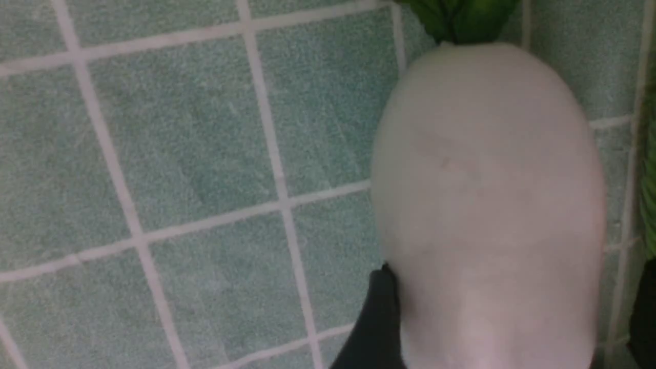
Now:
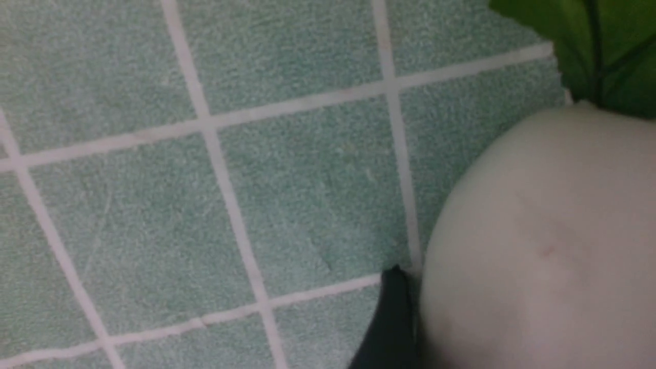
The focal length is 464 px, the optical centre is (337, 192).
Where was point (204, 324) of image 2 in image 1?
[80, 260]
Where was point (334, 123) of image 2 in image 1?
[198, 59]
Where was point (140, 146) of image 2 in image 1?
[11, 77]
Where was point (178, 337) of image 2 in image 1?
[53, 275]
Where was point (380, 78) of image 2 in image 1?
[237, 19]
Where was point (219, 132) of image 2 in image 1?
[89, 64]
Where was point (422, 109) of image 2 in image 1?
[276, 49]
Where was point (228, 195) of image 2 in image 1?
[99, 126]
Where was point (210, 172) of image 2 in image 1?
[80, 103]
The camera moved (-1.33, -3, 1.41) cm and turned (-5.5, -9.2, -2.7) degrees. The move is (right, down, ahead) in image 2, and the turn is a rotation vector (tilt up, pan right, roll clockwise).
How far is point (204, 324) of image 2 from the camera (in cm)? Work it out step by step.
Match in image 1: (80, 260)
Lens distortion: small
With the camera's turn undone = (80, 260) rotated by (5.5, 9.2, 2.7) degrees = (170, 202)
Parallax in y = 202 - 324 = -122 px
Pixels from centre = 202 - 192 = 10 px
Depth = (focal length * move down - pixels from centre * move ahead) / parallax = (464 * (-3) - 10 * 1.41) / (-122) = (-1392 - 14.1) / (-122) = -1406.1 / (-122) = 11.5 cm
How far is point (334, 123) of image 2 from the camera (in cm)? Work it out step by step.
Match in image 1: (198, 59)
Lens distortion: small
With the camera's turn undone = (198, 59) rotated by (5.5, 9.2, 2.7) degrees = (280, 10)
Parallax in y = 10 - 123 = -113 px
Pixels from centre = 10 - 192 = -182 px
Depth = (focal length * move down - pixels from centre * move ahead) / parallax = (464 * (-3) - (-182) * 1.41) / (-113) = (-1392 - (-256.62)) / (-113) = -1135.38 / (-113) = 10.0 cm
